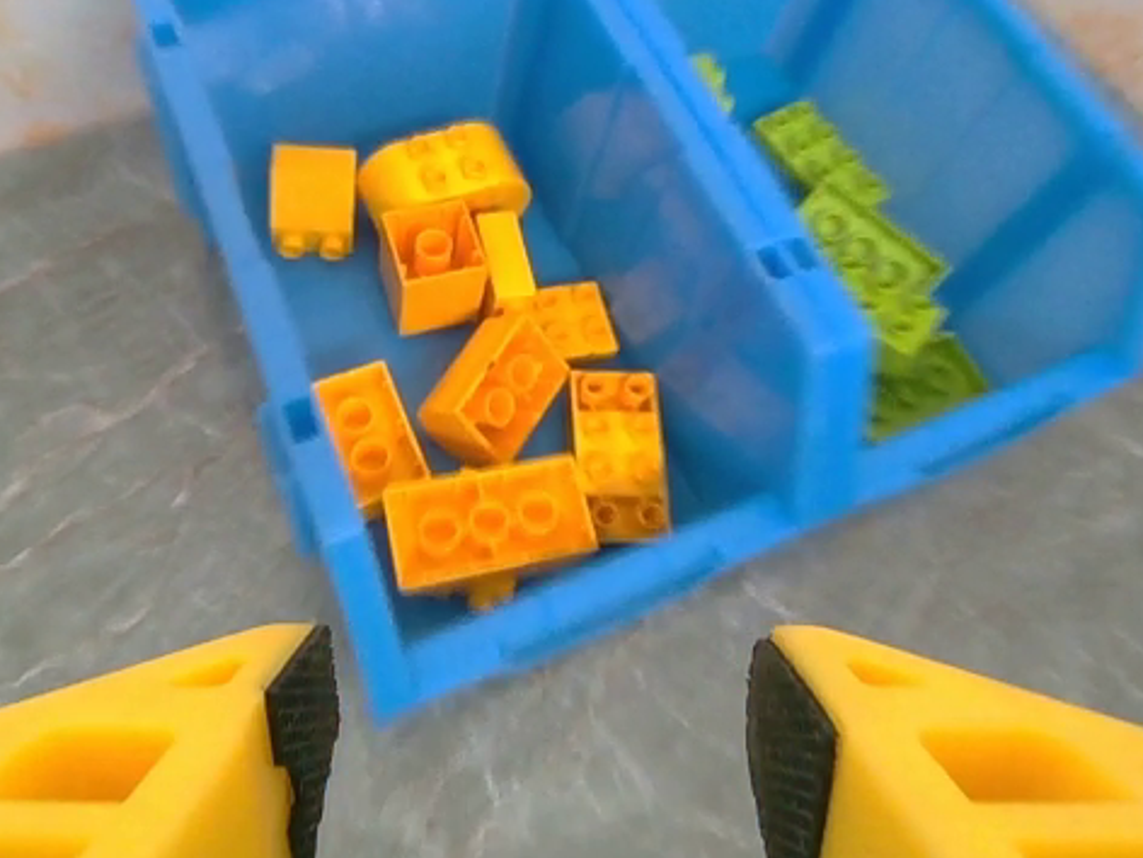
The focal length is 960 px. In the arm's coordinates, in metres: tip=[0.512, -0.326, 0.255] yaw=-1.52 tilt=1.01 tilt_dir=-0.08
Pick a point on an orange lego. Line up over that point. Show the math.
Orange lego: pixel (502, 381)
Going straight down, the gripper lands at: (399, 821)
Offset right in the image ≈ 0.026 m
Offset up in the image ≈ 0.139 m
Image right, in the arm's axes = (cos(yaw), sin(yaw)) = (cos(-1.52), sin(-1.52)) = (0.051, -0.999)
Image up, in the arm's axes = (-sin(yaw), cos(yaw)) = (0.999, 0.051)
Move = offset right × image right + offset up × image up = 0.026 × (0.051, -0.999) + 0.139 × (0.999, 0.051) = (0.140, -0.019) m
Goal = tip + move = (0.512, -0.326) + (0.140, -0.019) = (0.652, -0.345) m
Distance to move = √(0.140² + (-0.019)²) = 0.141 m
Already lined up (within 0.02 m)? 0.141 ≥ 0.02, so no
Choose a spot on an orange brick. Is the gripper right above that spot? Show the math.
Orange brick: pixel (432, 255)
Going straight down, the gripper lands at: (399, 821)
Offset right in the image ≈ -0.003 m
Offset up in the image ≈ 0.184 m
Image right, in the arm's axes = (cos(yaw), sin(yaw)) = (cos(-1.52), sin(-1.52)) = (0.051, -0.999)
Image up, in the arm's axes = (-sin(yaw), cos(yaw)) = (0.999, 0.051)
Move = offset right × image right + offset up × image up = -0.003 × (0.051, -0.999) + 0.184 × (0.999, 0.051) = (0.184, 0.012) m
Goal = tip + move = (0.512, -0.326) + (0.184, 0.012) = (0.696, -0.314) m
Distance to move = √(0.184² + 0.012²) = 0.184 m
Lined up (within 0.02 m)? 0.184 ≥ 0.02, so no
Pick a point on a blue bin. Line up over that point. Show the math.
Blue bin: pixel (546, 13)
Going straight down, the gripper lands at: (399, 821)
Offset right in the image ≈ 0.031 m
Offset up in the image ≈ 0.263 m
Image right, in the arm's axes = (cos(yaw), sin(yaw)) = (cos(-1.52), sin(-1.52)) = (0.051, -0.999)
Image up, in the arm's axes = (-sin(yaw), cos(yaw)) = (0.999, 0.051)
Move = offset right × image right + offset up × image up = 0.031 × (0.051, -0.999) + 0.263 × (0.999, 0.051) = (0.264, -0.018) m
Goal = tip + move = (0.512, -0.326) + (0.264, -0.018) = (0.776, -0.344) m
Distance to move = √(0.264² + (-0.018)²) = 0.265 m
Already lined up (within 0.02 m)? 0.265 ≥ 0.02, so no
